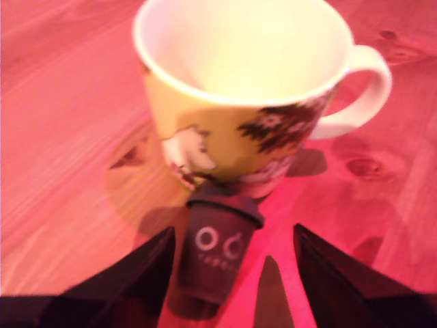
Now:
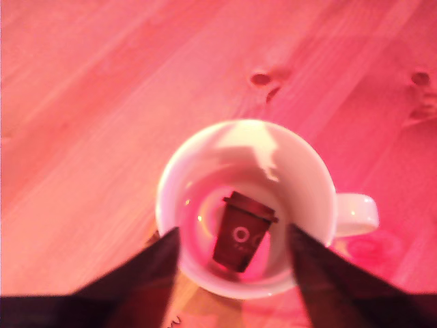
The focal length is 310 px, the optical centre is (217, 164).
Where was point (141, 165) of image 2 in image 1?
[108, 94]
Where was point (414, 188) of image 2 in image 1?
[403, 114]
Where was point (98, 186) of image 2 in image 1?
[53, 113]
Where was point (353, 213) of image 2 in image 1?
[364, 62]
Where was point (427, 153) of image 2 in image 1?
[409, 87]
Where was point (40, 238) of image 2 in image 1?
out of view
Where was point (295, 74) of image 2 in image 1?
hidden
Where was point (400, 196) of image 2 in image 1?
[392, 121]
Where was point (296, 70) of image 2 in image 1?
hidden
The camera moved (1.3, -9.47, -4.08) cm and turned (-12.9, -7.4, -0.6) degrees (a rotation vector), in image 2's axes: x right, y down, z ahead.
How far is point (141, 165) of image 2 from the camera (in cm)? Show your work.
Same point in image 1: (108, 94)
Lens distortion: small
Without the rotation = (108, 94) rotated by (12.9, 7.4, 0.6) degrees = (146, 19)
Shift in y = 19 − 165 = -146 px
Pixels from centre = 19 − 164 = -145 px
Depth = (focal length × move down − pixels from centre × move ahead) ÷ shift = (310 × (-9.47) − (-145) × (-4.08)) ÷ (-146) = (-2935.7 − 591.6) ÷ (-146) = -3527.3 ÷ (-146) = 24.2 cm
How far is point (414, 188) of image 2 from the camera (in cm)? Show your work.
Same point in image 1: (403, 114)
Lens distortion: small
Without the rotation = (403, 114) rotated by (12.9, 7.4, 0.6) degrees = (479, 32)
Shift in y = 32 − 188 = -156 px
Pixels from centre = 32 − 164 = -132 px
Depth = (focal length × move down − pixels from centre × move ahead) ÷ shift = (310 × (-9.47) − (-132) × (-4.08)) ÷ (-156) = (-2935.7 − 538.56) ÷ (-156) = -3474.26 ÷ (-156) = 22.3 cm
